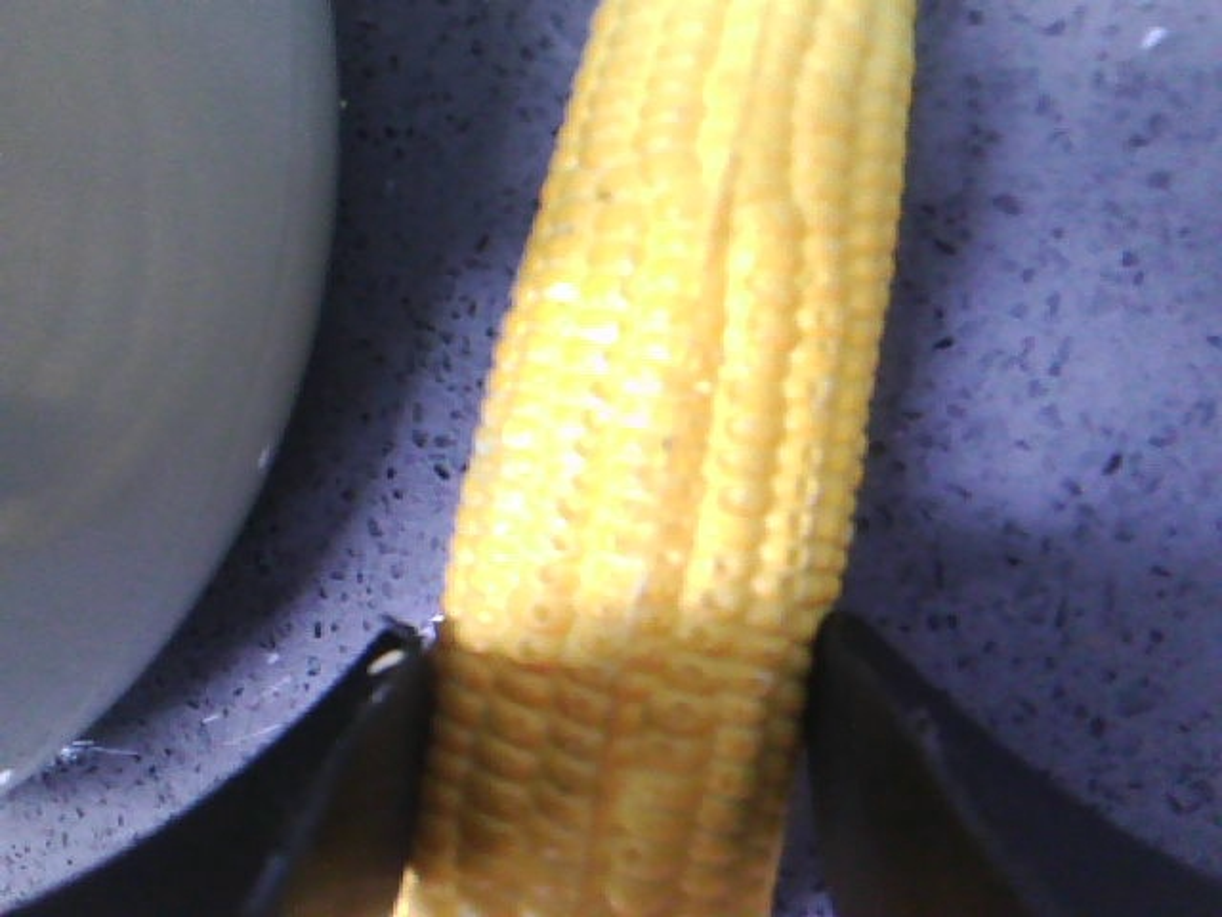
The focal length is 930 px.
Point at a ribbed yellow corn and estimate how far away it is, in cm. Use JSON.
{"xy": [652, 539], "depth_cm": 9.8}
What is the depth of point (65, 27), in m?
0.118
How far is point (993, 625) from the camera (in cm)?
13.2
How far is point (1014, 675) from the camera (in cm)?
13.1
